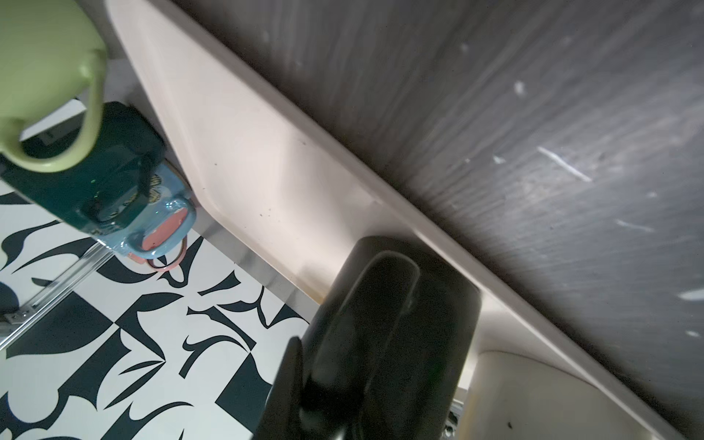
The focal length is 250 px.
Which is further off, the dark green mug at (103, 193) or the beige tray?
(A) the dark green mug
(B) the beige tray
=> A
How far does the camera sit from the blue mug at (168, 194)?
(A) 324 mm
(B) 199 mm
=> A
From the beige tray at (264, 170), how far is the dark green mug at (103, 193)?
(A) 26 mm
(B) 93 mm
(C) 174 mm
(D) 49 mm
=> C
